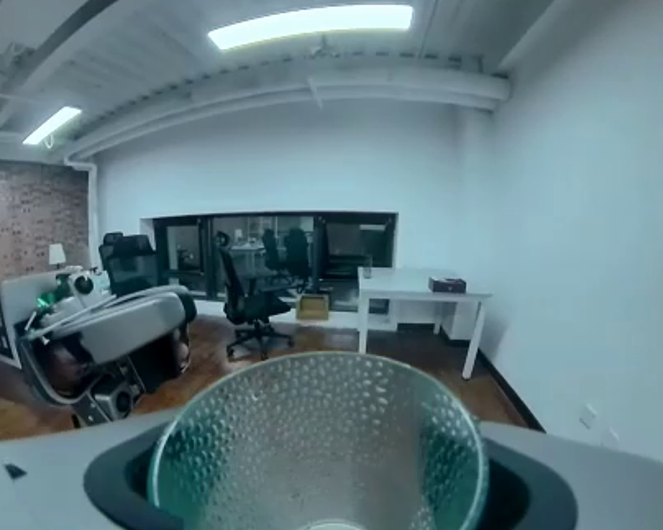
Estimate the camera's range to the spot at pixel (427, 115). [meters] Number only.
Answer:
2.46
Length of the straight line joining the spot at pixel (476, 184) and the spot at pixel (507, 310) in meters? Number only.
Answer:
1.21
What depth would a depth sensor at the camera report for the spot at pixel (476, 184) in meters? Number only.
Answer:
2.21
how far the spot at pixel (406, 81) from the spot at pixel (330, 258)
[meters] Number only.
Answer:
2.19
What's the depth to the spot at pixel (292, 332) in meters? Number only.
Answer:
2.76
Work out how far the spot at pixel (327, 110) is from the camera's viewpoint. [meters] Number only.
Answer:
2.63
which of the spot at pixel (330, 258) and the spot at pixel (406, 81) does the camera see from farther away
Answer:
spot at pixel (330, 258)
